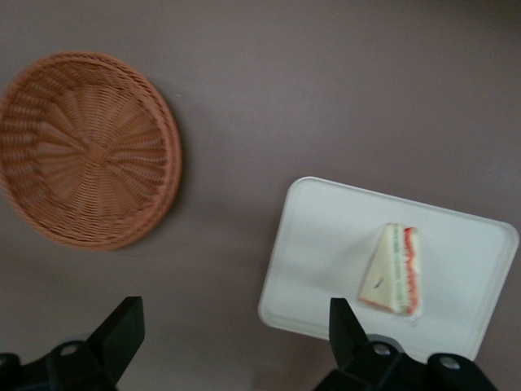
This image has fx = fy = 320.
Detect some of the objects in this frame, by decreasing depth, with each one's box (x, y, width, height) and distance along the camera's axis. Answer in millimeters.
white tray: [259, 177, 260, 185]; 526 mm
brown wicker basket: [0, 52, 182, 198]; 511 mm

